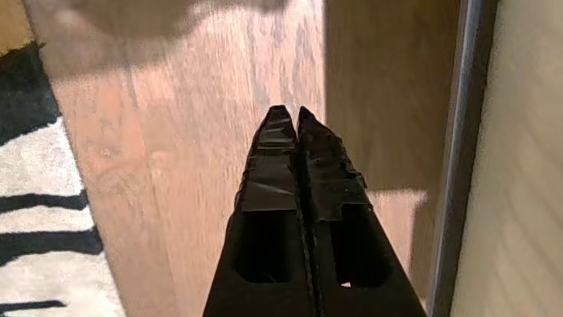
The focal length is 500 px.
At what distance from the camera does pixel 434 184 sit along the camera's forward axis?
620 mm

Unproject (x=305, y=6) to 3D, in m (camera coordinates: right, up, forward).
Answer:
(0.023, 0.152, 0.503)

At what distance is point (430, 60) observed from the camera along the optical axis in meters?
0.536

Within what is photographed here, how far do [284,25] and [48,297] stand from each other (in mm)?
497

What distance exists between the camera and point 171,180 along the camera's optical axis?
600mm

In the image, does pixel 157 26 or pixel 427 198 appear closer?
pixel 157 26

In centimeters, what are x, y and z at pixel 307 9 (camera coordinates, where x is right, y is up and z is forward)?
(2.4, 15.0, 50.5)

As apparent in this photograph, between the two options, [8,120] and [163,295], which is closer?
[8,120]

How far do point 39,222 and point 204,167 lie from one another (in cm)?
23.0

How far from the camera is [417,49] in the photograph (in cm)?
53.1

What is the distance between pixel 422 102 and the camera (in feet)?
1.843

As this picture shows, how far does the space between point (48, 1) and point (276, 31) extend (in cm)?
23.3

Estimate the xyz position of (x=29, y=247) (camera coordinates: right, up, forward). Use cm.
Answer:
(-33.4, -11.8, 63.5)

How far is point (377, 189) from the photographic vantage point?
621mm

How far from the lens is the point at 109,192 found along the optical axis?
603mm

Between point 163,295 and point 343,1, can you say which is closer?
point 343,1

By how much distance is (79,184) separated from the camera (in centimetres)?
59.4

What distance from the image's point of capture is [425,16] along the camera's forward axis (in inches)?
20.17

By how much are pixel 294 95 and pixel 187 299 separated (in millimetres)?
339

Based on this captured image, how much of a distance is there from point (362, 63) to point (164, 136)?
23.5 cm

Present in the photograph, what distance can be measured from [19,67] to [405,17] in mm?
409
